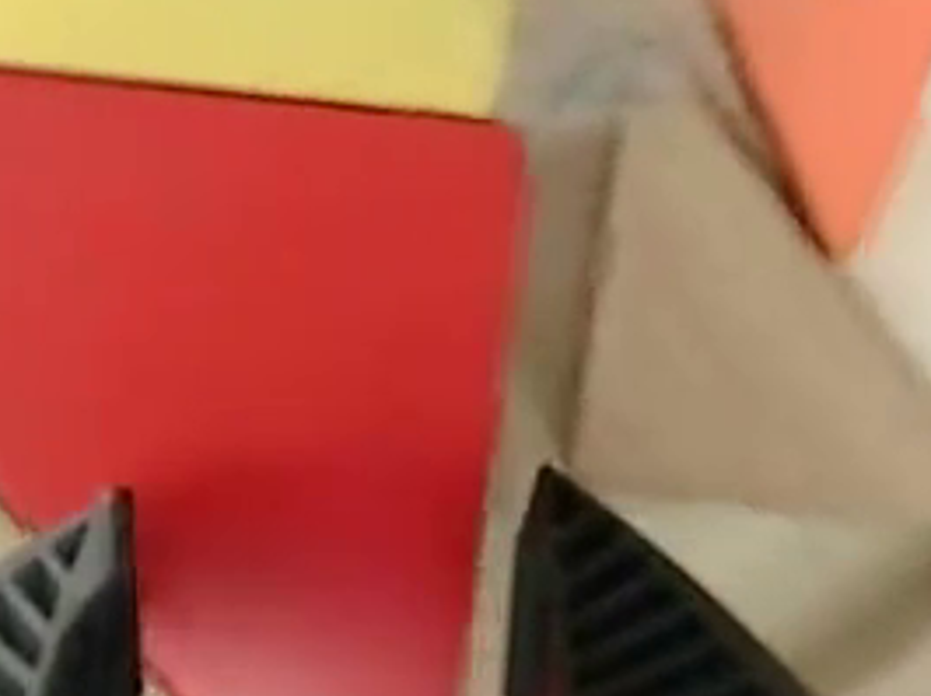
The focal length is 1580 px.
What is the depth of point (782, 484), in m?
0.118
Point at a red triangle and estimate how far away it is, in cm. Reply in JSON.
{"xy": [204, 348], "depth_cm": 11.7}
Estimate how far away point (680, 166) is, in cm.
11.4
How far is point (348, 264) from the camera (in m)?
0.115
